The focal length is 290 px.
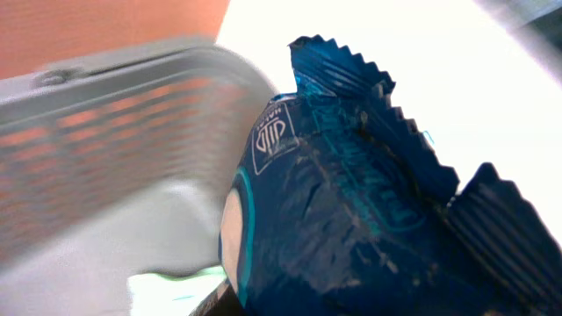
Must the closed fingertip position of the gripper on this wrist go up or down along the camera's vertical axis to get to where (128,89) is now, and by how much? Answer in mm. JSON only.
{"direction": "up", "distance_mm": 91}

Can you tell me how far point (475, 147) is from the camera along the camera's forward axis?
1.472 feet

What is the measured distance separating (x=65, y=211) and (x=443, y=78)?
521 millimetres

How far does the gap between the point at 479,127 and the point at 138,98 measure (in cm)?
46.2

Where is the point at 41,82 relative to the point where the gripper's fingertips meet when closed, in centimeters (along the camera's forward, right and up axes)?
(9.0, -15.7, 8.4)

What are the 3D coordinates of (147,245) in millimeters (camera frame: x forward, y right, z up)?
(384, -185, -117)

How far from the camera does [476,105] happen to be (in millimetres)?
417

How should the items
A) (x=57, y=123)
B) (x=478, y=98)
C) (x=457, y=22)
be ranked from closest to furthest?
(x=57, y=123) → (x=457, y=22) → (x=478, y=98)

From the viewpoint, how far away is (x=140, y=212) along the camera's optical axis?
39.9cm

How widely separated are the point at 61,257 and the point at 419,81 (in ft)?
1.811

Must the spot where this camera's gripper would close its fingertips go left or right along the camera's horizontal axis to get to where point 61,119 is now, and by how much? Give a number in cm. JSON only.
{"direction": "left", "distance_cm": 16.5}

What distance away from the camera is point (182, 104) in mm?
304

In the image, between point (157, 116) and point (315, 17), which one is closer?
point (157, 116)

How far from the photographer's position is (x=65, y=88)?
194mm

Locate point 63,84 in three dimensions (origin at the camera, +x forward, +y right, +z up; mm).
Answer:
(192, -150, 51)

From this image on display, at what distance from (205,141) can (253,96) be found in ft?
0.366

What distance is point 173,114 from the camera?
1.006 feet

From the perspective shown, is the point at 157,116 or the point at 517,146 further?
the point at 517,146

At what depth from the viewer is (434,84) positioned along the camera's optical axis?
437 millimetres

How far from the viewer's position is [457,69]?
16.04 inches

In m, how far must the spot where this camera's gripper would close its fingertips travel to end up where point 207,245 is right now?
0.350

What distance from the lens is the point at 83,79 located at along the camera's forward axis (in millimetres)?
200

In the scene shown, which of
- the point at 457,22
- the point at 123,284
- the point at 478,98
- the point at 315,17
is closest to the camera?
the point at 123,284

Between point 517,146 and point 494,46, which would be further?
point 517,146

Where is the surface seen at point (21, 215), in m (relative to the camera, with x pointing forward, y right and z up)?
(0.260, -0.241, -0.052)

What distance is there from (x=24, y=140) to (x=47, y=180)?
62mm
